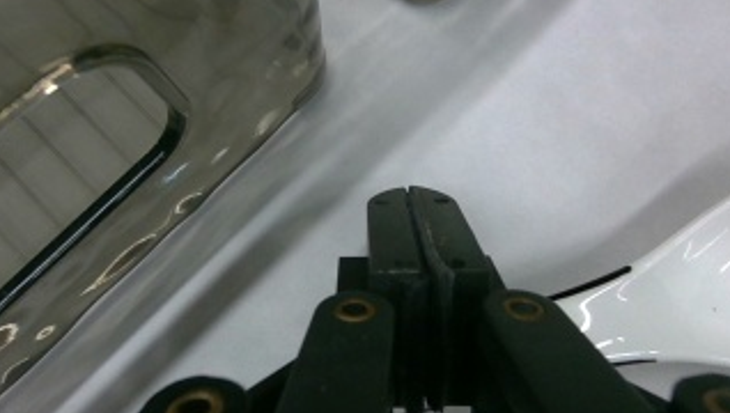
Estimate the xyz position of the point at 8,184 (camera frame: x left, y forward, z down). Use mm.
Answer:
(81, 113, -5)

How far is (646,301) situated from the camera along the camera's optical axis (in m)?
0.092

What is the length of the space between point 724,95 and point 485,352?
0.099 m

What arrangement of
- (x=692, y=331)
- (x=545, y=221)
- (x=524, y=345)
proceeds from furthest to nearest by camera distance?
(x=545, y=221) → (x=692, y=331) → (x=524, y=345)

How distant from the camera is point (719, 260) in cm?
10.5

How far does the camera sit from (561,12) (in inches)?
4.81

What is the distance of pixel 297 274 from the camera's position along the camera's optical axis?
11.1 centimetres

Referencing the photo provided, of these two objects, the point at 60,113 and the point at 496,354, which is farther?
the point at 60,113

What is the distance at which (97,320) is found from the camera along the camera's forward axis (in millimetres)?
108

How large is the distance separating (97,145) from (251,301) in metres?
0.051

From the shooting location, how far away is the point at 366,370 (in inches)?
2.20

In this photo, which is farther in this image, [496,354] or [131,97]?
[131,97]

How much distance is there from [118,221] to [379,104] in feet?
0.204

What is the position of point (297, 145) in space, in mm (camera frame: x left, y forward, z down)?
(16, 116, -14)

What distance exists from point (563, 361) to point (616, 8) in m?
0.102

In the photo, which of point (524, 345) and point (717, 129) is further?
point (717, 129)

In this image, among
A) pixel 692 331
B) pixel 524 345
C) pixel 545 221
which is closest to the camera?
pixel 524 345

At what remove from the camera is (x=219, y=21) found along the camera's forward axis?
0.068 metres

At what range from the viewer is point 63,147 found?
115 millimetres

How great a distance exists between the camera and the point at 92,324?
10.8 centimetres

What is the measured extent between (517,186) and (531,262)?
0.017m

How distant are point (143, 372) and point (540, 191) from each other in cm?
9.6

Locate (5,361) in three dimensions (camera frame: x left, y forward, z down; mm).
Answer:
(67, 93, 29)
